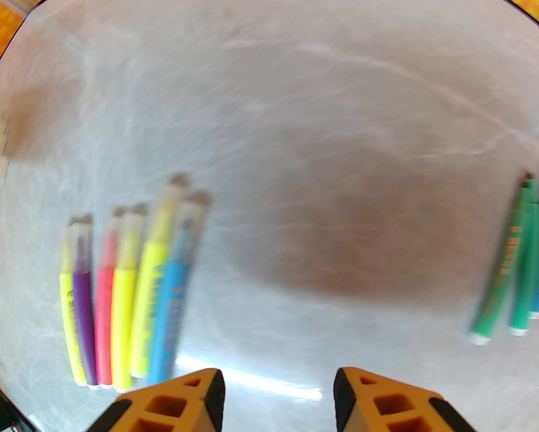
Were this image turned on its side clockwise, would the green pen located at (502, 278) be shown above or below the pen cap located at (81, 231)? -> below
Is the statement 'the green pen located at (502, 278) is to the left of the gripper, as the camera sees it' true or false? -> false
Discarding the one that sits higher in the picture, which of the yellow pen located at (158, 243) or the blue pen located at (169, 309) is kept? -> the blue pen
Scanning the image from right to left, is the blue pen located at (169, 309) passed before the pen cap located at (81, 231)? -> yes
